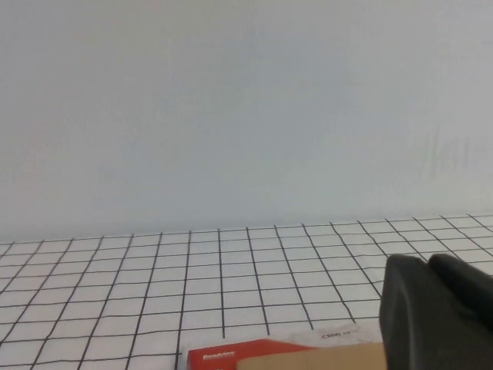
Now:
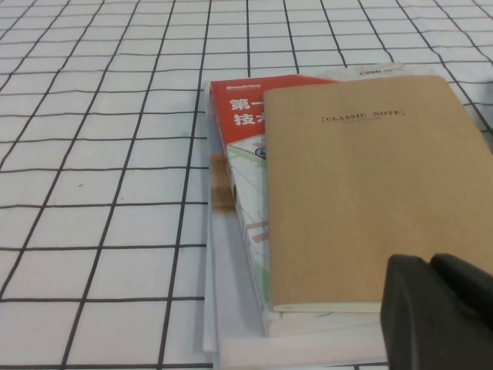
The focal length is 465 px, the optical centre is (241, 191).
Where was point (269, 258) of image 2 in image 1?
out of view
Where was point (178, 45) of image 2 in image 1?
[159, 303]
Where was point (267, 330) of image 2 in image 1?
out of view
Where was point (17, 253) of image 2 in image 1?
out of view
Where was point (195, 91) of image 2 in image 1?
[174, 355]
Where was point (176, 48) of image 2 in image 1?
[157, 307]
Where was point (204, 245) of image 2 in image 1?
out of view
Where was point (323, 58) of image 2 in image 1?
[289, 312]
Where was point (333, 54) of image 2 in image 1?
[298, 308]
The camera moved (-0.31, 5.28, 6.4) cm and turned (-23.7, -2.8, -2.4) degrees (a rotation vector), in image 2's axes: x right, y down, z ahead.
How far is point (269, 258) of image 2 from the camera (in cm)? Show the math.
In image 1: out of view, so can't triangulate
Depth: about 24.9 cm
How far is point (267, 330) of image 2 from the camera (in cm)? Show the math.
In image 1: out of view, so can't triangulate
Depth: about 23.2 cm
